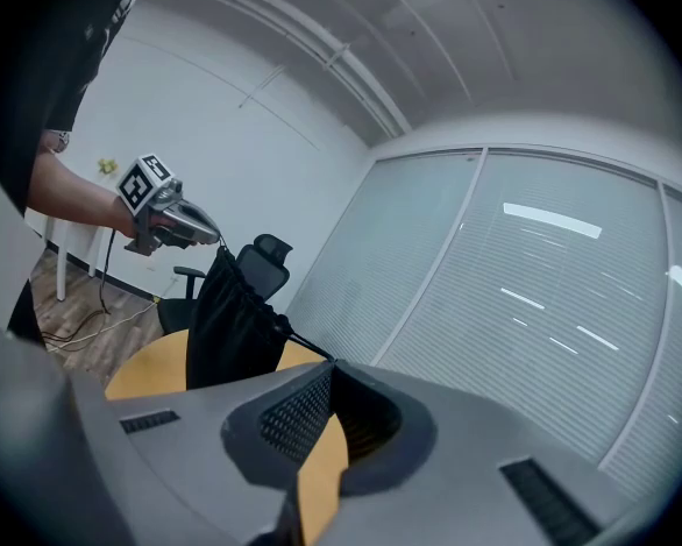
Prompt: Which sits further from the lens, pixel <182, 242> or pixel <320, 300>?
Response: pixel <320, 300>

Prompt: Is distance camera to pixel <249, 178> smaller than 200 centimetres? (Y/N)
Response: Y

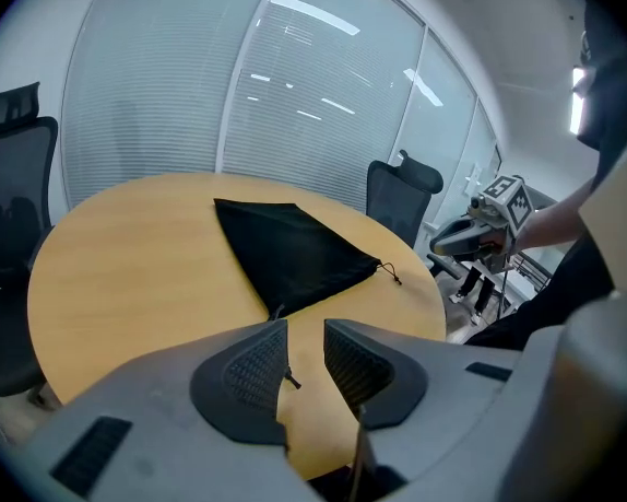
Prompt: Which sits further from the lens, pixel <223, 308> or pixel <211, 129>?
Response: pixel <211, 129>

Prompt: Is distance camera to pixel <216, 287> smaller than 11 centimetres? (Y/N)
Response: N

